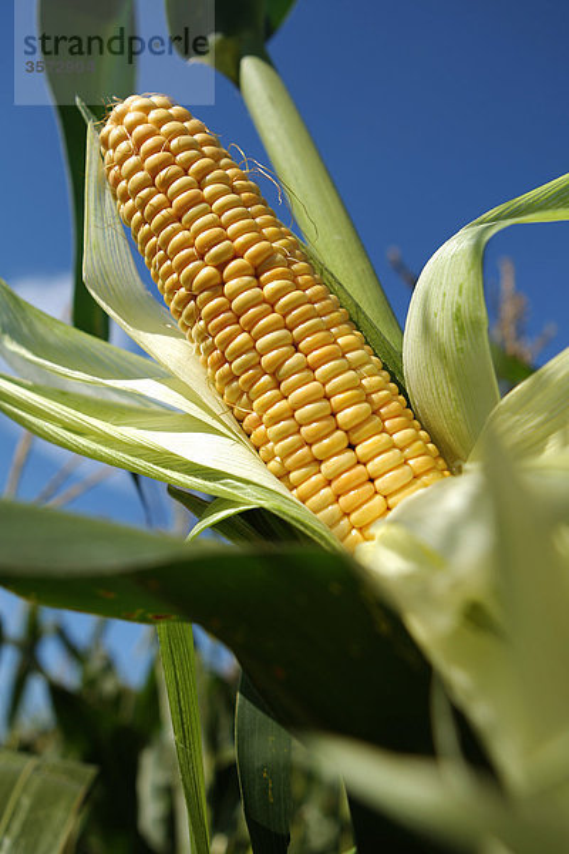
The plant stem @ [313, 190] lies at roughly 34.5 centimetres from the camera.
